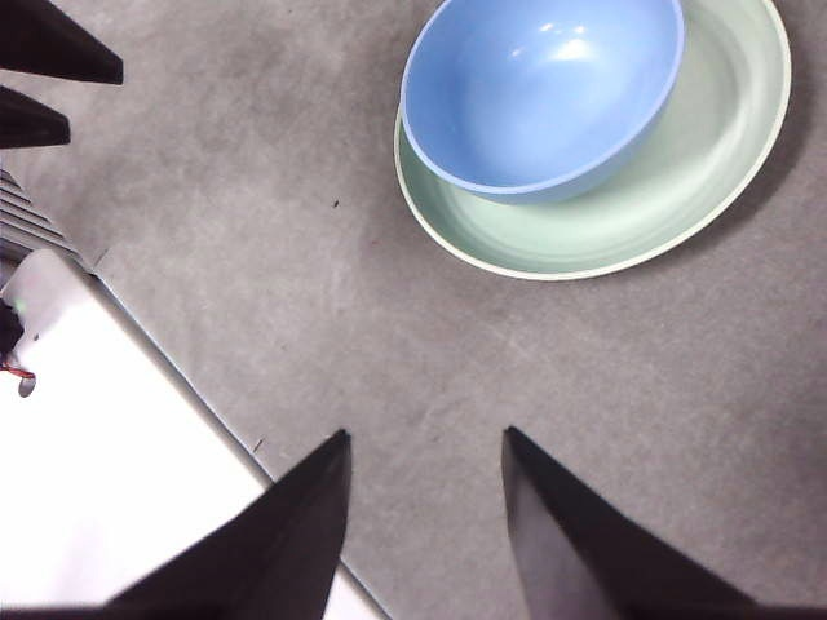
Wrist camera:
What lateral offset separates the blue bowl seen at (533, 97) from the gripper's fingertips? 6.2 cm right.
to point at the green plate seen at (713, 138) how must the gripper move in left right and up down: 14.2 cm right, 4.6 cm up.
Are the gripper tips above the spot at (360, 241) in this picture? No.
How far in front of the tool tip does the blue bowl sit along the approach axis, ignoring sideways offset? 25.1 cm.
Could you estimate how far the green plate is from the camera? 28.7 cm.
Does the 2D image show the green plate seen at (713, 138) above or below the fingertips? Above.
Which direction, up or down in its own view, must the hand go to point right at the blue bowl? Up.
